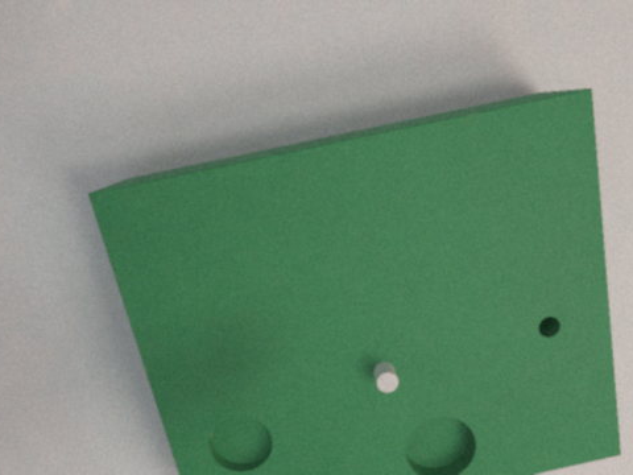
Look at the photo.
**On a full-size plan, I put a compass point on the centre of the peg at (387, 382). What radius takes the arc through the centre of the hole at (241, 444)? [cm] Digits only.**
6.3

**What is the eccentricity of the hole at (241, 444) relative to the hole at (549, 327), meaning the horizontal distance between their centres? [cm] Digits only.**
12.8

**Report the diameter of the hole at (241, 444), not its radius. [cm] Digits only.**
2.5

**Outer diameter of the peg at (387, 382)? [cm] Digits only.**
0.8

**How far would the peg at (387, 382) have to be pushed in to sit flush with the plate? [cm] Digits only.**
0.8

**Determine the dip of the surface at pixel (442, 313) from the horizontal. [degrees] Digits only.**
0

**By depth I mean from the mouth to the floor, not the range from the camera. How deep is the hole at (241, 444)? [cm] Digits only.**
0.5

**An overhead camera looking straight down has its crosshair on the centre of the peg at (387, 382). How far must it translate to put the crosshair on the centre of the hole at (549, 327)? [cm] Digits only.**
6.6

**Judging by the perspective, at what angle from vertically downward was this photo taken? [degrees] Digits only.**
14

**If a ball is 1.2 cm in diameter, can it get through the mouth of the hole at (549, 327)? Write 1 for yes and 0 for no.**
0

